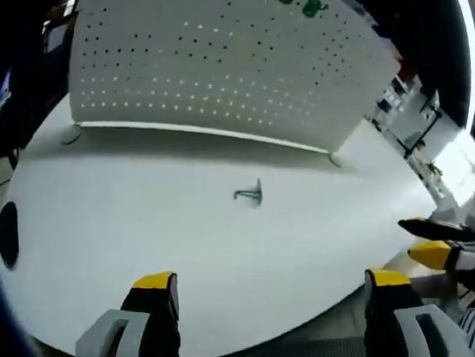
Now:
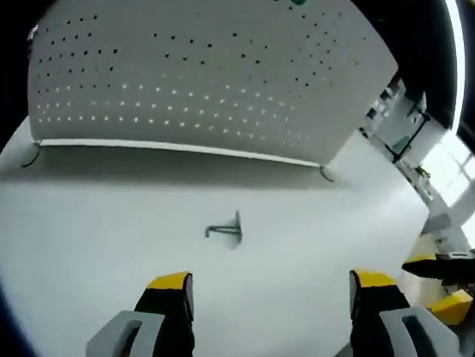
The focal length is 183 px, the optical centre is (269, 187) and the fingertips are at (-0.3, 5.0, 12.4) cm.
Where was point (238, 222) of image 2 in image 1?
[260, 188]
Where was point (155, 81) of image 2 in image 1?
[180, 75]
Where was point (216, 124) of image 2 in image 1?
[233, 112]
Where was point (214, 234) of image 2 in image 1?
[239, 197]
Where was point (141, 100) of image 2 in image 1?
[168, 90]
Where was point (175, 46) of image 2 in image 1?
[196, 47]
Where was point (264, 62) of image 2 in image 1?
[276, 63]
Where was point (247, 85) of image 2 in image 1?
[260, 81]
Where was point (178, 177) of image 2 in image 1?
[204, 153]
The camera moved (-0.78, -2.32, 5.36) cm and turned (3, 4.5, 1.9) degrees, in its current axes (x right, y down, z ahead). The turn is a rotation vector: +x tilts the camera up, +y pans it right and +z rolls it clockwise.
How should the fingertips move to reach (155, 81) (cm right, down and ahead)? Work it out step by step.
Match in image 1: (180, 75)
Lens distortion: too large to triangulate
Depth by eye ≈ 18.2 cm
Right of the camera ≈ -15.5 cm
Down from the camera ≈ -14.4 cm
Offset = (right, down, depth) - fingertips = (-15.5, -14.4, 18.2) - (-0.3, 5.0, 12.4) = (-15.2, -19.4, 5.8) cm
Would the fingertips close on that exact spot? no
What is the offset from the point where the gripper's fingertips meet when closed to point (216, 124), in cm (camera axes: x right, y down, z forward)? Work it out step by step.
Match in image 1: (233, 112)
Lens distortion: small
With the camera's turn undone = (233, 112) rotated by (-3, -4.5, -1.9) degrees = (216, 123)
Shift in y = 123 - 124 = -1 px, too small to triangulate
Depth by eye ≈ 28.1 cm
Right of the camera ≈ -8.7 cm
Down from the camera ≈ -10.4 cm
Offset = (right, down, depth) - fingertips = (-8.7, -10.4, 28.1) - (-0.3, 5.0, 12.4) = (-8.4, -15.4, 15.7) cm
Would the fingertips close on that exact spot? no
